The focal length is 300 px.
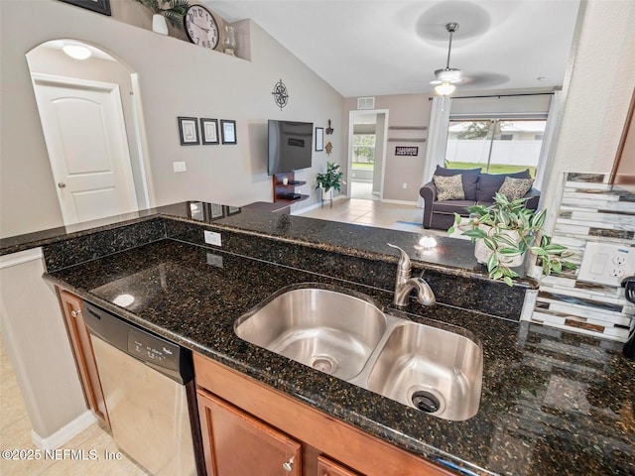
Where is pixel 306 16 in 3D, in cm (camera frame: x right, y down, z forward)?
(-14, -273, 373)

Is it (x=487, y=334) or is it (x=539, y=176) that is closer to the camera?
(x=487, y=334)

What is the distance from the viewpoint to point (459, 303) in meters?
1.08

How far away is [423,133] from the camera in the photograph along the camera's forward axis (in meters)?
6.50

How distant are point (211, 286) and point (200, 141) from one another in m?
2.88

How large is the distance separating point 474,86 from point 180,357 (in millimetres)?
6598

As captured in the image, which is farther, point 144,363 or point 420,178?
point 420,178

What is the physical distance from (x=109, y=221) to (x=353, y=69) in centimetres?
505

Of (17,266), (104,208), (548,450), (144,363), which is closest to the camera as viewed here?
(548,450)

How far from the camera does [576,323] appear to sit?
0.93 m

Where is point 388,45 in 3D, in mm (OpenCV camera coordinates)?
(994, -2703, 4250)

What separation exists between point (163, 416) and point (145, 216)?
109 cm

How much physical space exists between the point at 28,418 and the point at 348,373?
73.8 inches

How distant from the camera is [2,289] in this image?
124cm

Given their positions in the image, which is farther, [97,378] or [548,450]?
[97,378]

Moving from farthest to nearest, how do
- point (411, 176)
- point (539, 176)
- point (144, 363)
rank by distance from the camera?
point (411, 176) > point (539, 176) > point (144, 363)

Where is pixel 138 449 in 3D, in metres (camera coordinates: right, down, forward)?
(-0.75, 0.89, 1.28)

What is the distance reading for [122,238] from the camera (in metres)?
1.61

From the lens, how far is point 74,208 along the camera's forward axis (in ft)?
11.2

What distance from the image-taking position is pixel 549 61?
431 cm

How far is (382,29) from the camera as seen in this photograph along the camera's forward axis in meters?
3.83

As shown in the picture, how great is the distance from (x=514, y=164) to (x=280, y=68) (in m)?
4.89

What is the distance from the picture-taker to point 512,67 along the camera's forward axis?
4.61m
